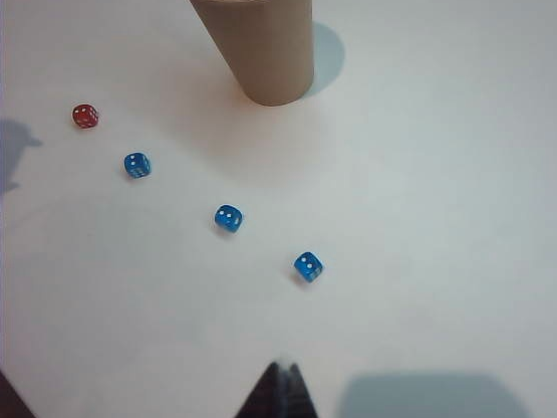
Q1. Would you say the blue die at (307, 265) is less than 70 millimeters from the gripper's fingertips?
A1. No

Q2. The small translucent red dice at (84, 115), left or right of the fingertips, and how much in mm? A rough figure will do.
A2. left by 159

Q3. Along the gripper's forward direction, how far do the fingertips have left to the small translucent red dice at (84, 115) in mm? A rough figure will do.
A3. 224

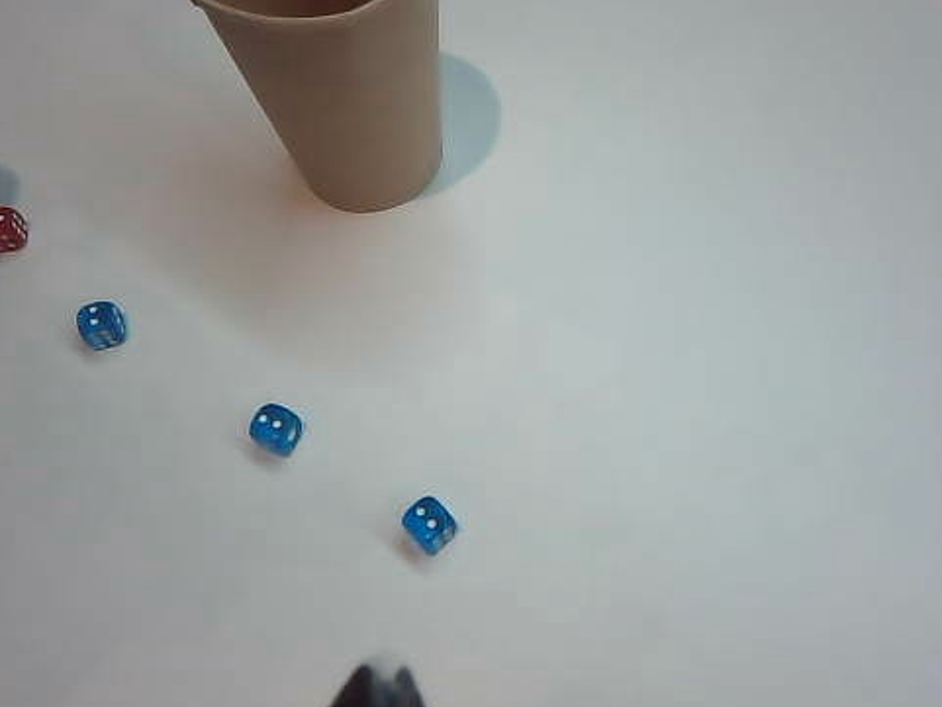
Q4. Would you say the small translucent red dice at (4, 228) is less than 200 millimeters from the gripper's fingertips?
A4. No

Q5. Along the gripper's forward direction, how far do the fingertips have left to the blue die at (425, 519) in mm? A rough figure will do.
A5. 117

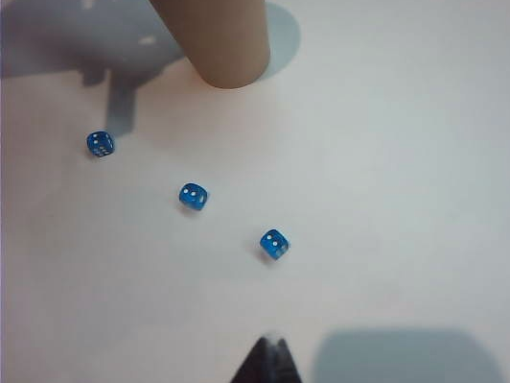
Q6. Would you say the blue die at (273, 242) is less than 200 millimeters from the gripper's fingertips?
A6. Yes

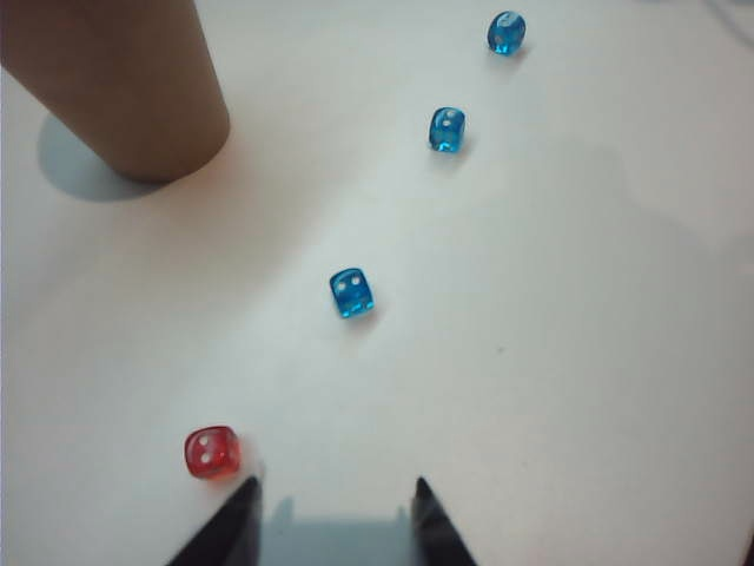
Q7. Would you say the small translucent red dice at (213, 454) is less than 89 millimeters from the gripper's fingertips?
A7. Yes

